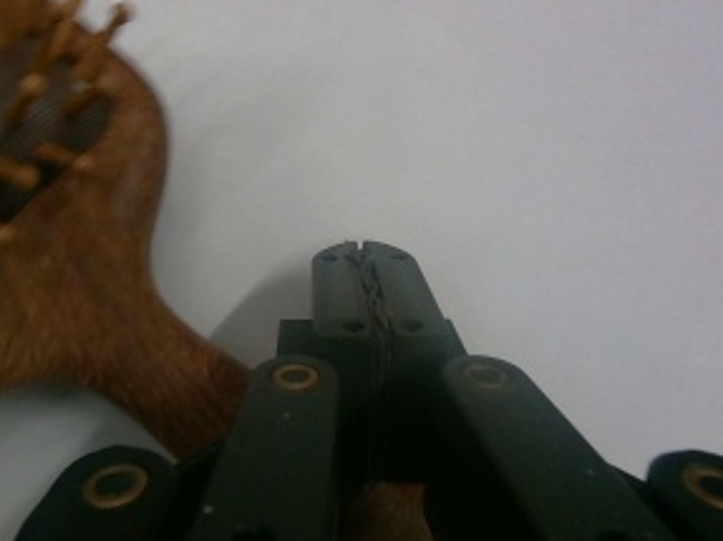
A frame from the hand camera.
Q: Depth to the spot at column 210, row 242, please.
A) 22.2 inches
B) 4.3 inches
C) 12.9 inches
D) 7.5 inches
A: B) 4.3 inches
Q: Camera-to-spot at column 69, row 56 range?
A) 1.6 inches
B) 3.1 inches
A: B) 3.1 inches
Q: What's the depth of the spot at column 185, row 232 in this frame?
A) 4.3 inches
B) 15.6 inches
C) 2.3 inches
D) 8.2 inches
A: A) 4.3 inches
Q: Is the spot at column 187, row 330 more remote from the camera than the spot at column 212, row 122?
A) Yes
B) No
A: B) No
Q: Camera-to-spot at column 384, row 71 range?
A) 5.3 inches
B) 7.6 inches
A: A) 5.3 inches
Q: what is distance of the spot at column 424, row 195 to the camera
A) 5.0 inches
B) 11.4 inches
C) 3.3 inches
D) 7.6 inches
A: A) 5.0 inches
